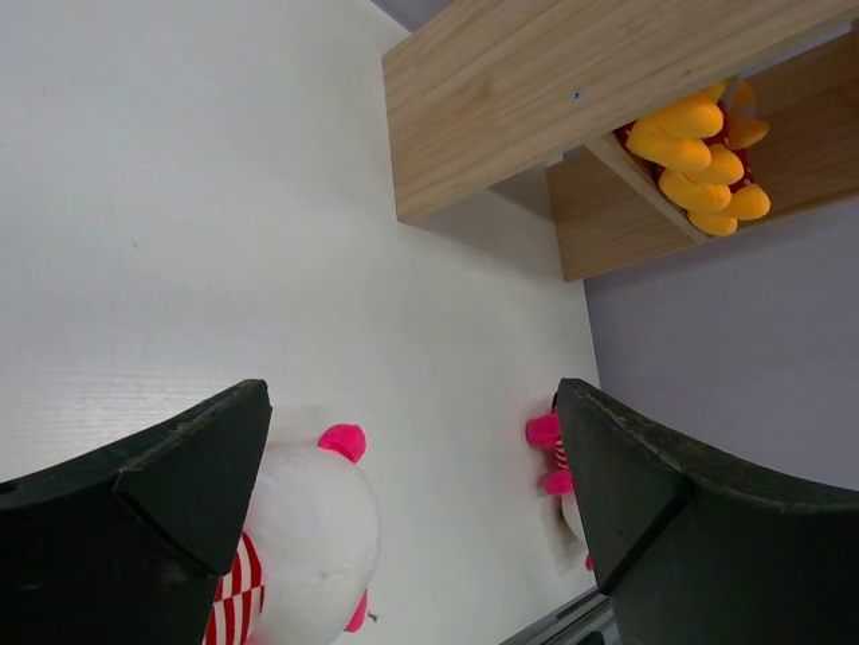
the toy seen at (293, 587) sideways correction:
left by 7.1 cm
